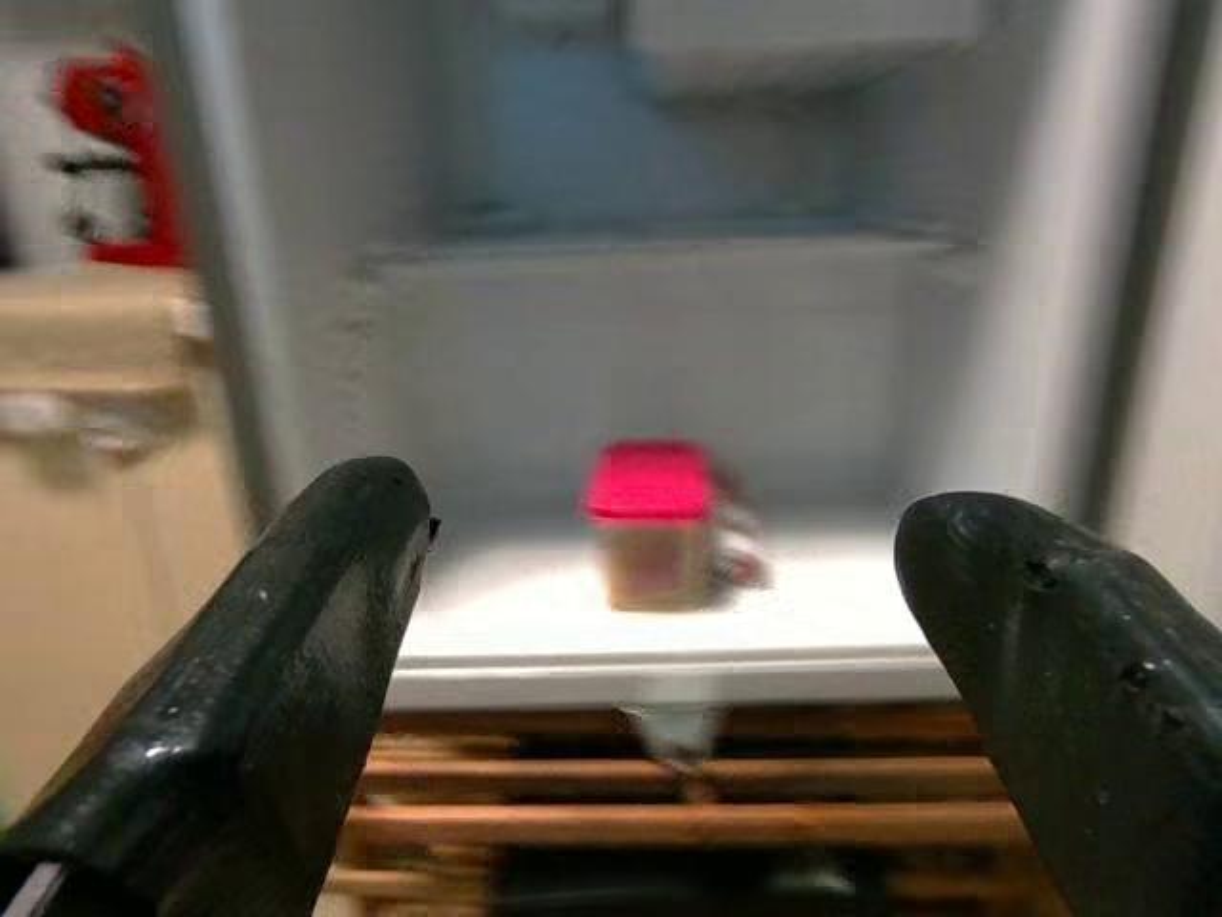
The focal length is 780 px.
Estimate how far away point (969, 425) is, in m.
0.43
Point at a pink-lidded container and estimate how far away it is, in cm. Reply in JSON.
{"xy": [652, 486], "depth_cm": 43.4}
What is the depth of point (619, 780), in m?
0.38
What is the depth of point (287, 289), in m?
0.35
